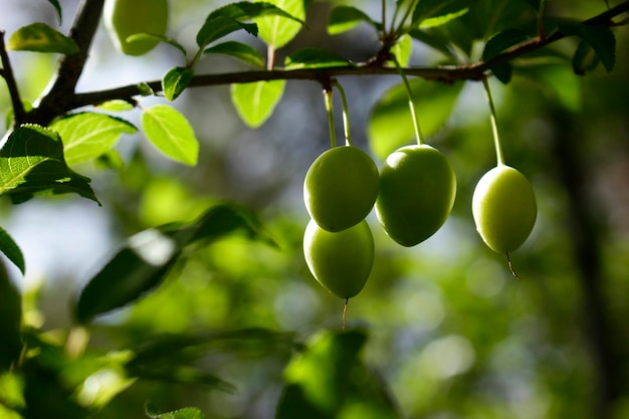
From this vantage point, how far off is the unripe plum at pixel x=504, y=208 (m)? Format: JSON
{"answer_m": 0.252}
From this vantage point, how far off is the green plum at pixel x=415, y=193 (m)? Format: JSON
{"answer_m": 0.242}
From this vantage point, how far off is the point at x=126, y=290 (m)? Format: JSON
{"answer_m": 0.294}
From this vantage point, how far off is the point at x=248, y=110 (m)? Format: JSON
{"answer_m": 0.308}
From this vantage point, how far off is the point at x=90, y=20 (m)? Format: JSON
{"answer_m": 0.266}
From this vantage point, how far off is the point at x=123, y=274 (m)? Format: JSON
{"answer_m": 0.300}
